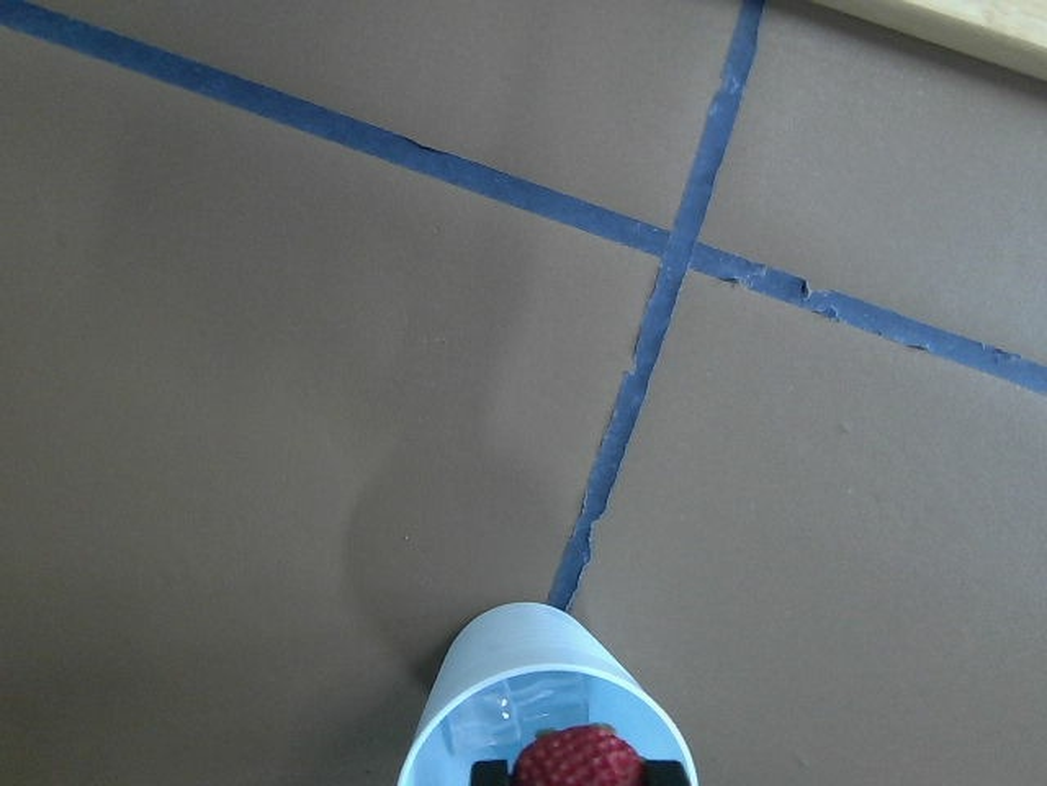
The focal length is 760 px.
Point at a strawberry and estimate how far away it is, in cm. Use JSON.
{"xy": [579, 754], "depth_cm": 16.2}
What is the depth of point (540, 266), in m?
0.266
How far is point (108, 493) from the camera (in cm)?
25.7
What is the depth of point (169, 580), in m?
0.261
